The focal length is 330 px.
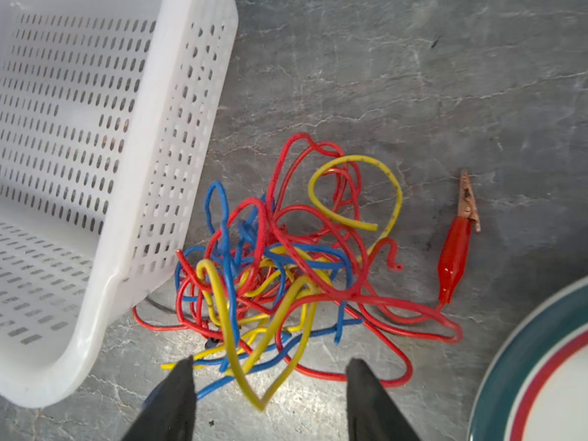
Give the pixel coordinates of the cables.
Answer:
(278, 263)

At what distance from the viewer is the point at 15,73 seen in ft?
0.981

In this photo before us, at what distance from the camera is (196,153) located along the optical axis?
0.692 ft

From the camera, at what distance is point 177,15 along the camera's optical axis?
0.127m

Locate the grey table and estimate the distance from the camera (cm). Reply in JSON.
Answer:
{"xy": [458, 31], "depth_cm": 19.8}

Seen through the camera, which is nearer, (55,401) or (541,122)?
(55,401)

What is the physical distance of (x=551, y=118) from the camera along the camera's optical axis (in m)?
0.184

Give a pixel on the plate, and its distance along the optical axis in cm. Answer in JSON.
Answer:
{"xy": [561, 314], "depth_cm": 16.4}

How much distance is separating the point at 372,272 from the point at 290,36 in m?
0.160

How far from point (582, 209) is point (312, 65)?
0.168m

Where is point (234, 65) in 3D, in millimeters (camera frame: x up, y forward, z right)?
(109, 239, -45)

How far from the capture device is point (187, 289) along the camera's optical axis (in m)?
0.232

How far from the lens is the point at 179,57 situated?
13.0 cm

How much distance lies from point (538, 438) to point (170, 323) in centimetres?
21.5

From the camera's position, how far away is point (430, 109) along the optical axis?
20.1cm

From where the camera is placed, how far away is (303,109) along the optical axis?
0.223 meters

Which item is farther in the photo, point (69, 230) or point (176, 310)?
point (69, 230)

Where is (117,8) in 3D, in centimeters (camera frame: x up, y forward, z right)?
(17.2, 26.4, -15.3)

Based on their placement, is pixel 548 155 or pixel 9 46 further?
pixel 9 46
